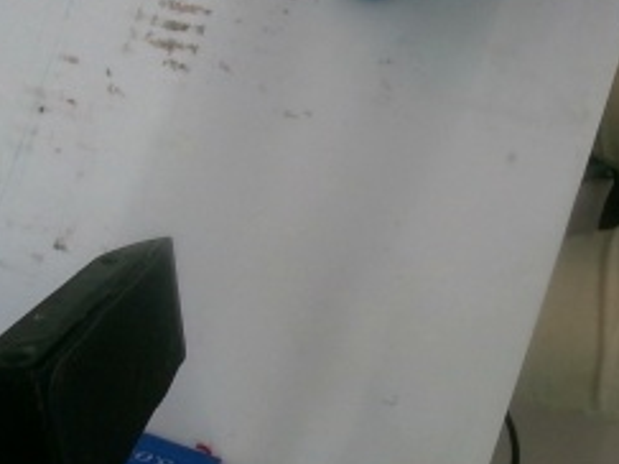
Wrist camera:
How far does the camera sit from pixel (227, 105) (mm)? Answer in JSON.

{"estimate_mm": 315}

How far does the camera sit from pixel (561, 54) (mm)? Answer in JSON.

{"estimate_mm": 295}

How far does the camera sit from pixel (419, 370) (mm)? Answer in JSON.

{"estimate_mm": 297}

How far does the camera sit from pixel (543, 200) (mm)? Answer in JSON.

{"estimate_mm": 293}

How far does the camera sit from pixel (424, 131) (mm)? Answer in JSON.

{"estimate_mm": 302}

How far does the camera sit from pixel (182, 263) (mm)? Answer in JSON.

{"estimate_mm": 314}

